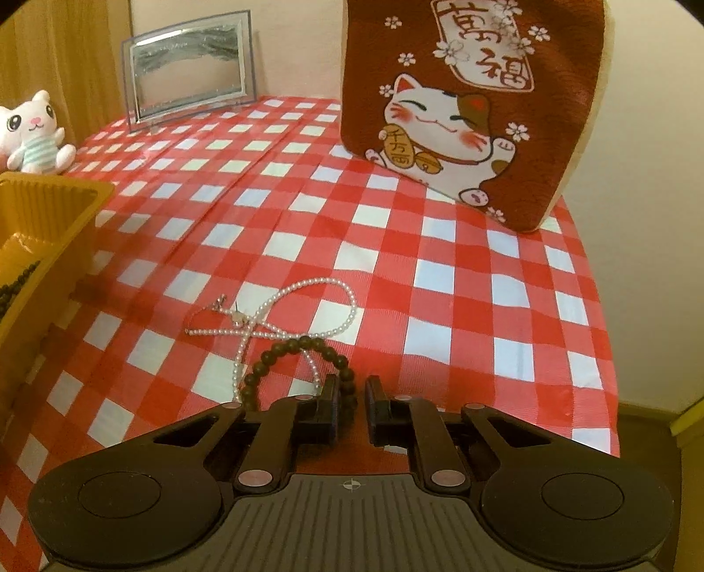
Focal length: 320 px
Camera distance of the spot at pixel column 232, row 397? Looks like 15.9cm.
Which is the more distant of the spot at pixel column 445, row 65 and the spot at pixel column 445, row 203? the spot at pixel column 445, row 203
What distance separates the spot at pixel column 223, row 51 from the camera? The depth is 36.6cm.
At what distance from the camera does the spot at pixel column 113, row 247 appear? 23.0cm.
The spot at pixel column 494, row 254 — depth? I'd say 23.4cm.
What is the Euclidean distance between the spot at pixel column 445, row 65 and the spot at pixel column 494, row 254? Best guess: 16.0cm.
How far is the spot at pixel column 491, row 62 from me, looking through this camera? Roughly 18.0cm from the viewpoint.
